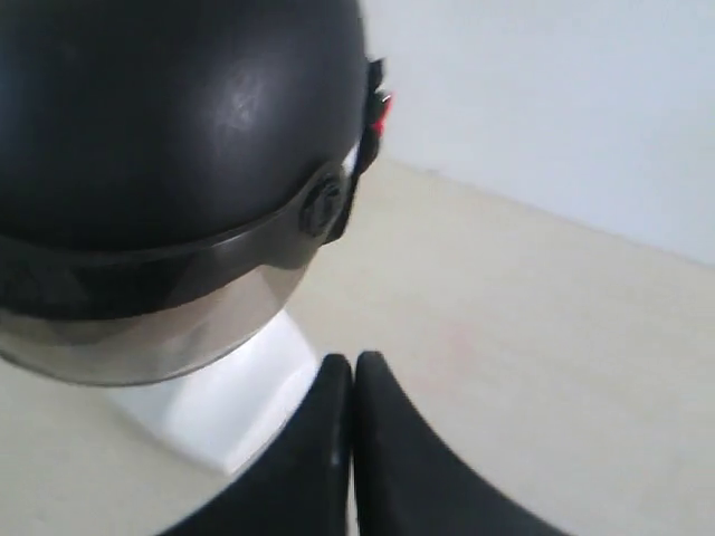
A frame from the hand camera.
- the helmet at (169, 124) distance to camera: 0.22 metres
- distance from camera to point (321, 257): 0.66 metres
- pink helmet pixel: not in the image
